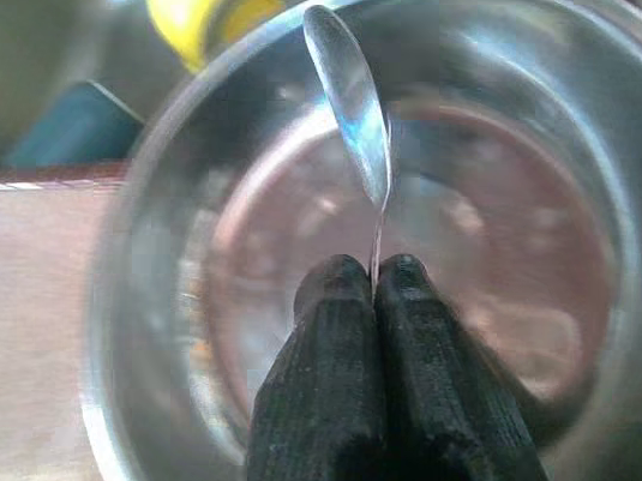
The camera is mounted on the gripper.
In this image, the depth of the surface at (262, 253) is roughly 16 centimeters.
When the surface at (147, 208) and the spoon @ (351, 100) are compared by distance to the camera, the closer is the spoon @ (351, 100).
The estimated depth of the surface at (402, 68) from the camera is 14 centimeters.
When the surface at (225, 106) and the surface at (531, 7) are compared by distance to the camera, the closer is the surface at (531, 7).
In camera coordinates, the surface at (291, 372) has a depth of 6 centimeters.
